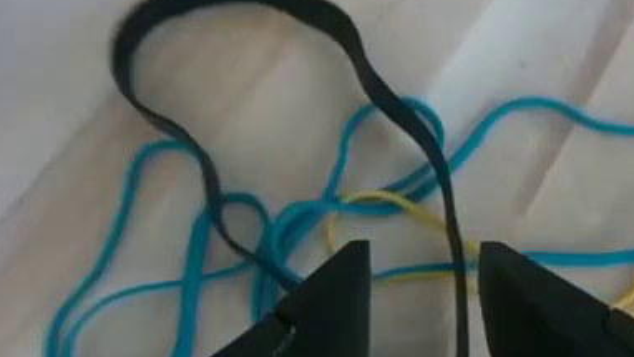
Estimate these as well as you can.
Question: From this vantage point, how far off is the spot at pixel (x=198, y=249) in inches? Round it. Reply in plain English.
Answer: 6 inches from the camera.

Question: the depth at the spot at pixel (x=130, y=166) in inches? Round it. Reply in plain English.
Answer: It's about 6 inches away.

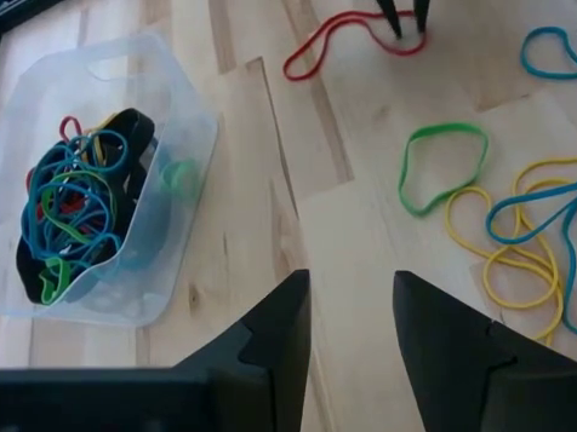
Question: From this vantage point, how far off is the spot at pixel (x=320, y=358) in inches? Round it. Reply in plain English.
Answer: 9 inches from the camera.

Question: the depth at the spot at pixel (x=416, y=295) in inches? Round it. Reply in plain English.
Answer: It's about 3 inches away.

